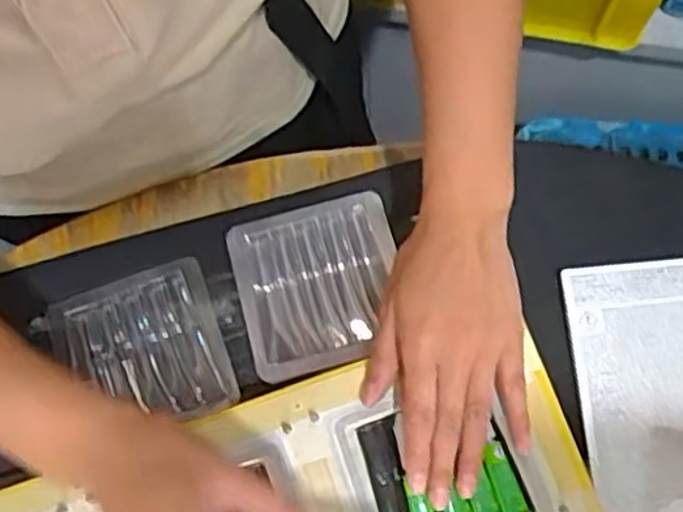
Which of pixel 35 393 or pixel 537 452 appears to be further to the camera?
pixel 537 452

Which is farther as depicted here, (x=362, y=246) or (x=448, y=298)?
(x=362, y=246)

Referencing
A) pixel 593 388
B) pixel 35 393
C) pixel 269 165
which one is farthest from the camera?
pixel 269 165

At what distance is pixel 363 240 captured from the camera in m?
0.519

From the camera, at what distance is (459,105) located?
0.440 metres

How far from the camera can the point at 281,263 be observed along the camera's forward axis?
1.712 ft

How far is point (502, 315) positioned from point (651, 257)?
13.0cm

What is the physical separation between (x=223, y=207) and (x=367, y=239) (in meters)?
0.111

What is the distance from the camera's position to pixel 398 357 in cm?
45.6

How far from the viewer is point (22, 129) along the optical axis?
338 millimetres

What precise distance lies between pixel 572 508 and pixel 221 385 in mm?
225

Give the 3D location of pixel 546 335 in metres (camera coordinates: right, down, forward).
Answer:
(0.134, 0.052, 0.514)

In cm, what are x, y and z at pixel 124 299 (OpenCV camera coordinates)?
(-14.2, 2.9, 53.2)

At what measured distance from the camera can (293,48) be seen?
1.660 feet

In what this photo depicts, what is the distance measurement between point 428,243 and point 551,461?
5.73 inches

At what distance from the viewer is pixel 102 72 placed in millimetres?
330

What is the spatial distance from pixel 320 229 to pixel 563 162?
0.548ft

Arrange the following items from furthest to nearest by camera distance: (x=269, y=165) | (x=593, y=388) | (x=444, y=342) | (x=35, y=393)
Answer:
(x=269, y=165) > (x=593, y=388) > (x=444, y=342) > (x=35, y=393)

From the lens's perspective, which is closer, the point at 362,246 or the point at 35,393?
the point at 35,393

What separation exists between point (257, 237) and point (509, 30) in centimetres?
20.6

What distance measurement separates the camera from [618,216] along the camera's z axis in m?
0.521

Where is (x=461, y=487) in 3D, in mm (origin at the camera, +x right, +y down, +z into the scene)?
(68, 131, 449)

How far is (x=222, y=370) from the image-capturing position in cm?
50.9
